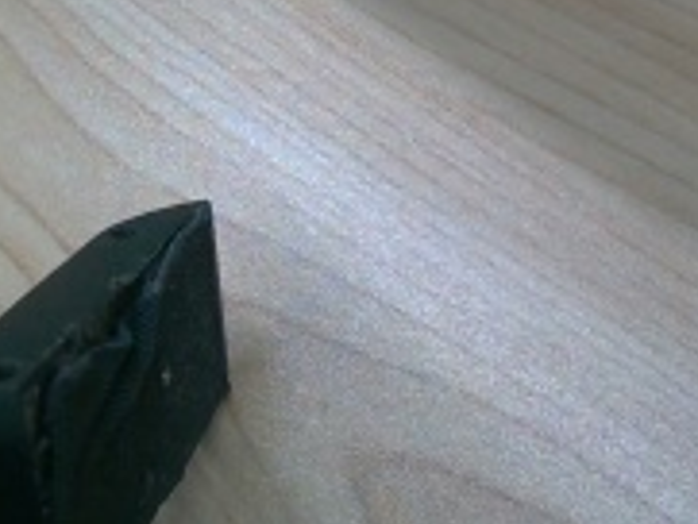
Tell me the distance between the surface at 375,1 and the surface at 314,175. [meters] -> 0.031m
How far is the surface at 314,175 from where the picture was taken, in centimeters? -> 11.5cm
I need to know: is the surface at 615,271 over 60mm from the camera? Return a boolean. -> True
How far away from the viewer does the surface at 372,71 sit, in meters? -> 0.121m
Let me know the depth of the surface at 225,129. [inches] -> 4.7in
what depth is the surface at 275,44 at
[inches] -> 4.9in
